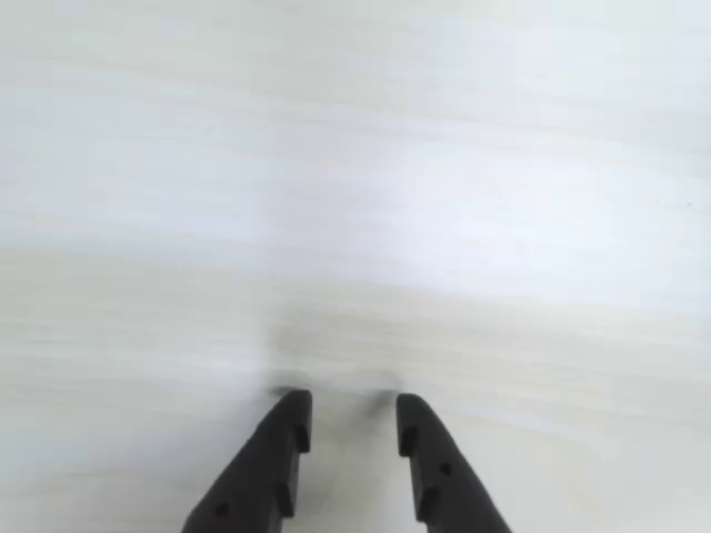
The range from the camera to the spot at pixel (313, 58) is 13.5 cm.
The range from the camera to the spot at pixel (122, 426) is 14.1 cm.
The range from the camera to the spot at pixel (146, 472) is 14.2 cm.
